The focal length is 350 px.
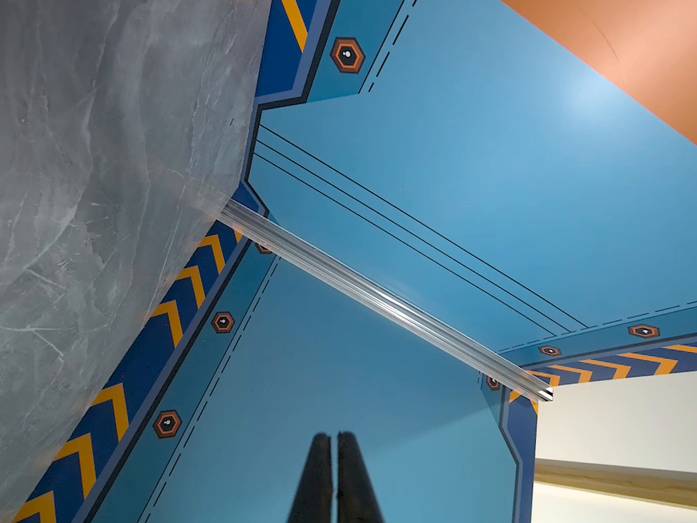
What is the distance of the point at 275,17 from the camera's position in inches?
17.05

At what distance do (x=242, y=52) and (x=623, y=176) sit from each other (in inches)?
19.45

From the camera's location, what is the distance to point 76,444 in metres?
0.562

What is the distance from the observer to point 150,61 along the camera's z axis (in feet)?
0.827

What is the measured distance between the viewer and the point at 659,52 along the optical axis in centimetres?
33.9

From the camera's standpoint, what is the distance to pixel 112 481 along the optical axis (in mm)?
565

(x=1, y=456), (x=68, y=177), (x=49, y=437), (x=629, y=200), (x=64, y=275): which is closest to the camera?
(x=68, y=177)

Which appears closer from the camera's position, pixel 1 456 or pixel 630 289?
pixel 1 456

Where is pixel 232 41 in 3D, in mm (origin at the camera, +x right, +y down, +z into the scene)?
(-126, -222, 366)

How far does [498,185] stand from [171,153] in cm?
44.5

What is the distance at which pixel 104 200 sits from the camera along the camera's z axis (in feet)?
0.930

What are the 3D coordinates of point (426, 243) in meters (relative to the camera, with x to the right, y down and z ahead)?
(0.151, -0.033, 0.685)

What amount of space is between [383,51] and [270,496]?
713 mm

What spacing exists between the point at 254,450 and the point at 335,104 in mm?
597

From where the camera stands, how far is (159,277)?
51.8 centimetres

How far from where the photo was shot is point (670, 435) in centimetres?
153.3

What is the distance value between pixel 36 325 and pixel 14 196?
0.439ft

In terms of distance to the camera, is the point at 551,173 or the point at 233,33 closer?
the point at 233,33

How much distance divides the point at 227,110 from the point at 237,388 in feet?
1.608

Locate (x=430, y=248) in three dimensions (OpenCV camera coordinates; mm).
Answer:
(160, -24, 692)

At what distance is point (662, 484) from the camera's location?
60.42 inches

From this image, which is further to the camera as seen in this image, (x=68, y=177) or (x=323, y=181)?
(x=323, y=181)

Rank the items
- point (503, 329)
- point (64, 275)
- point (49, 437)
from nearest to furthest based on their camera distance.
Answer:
point (64, 275)
point (49, 437)
point (503, 329)
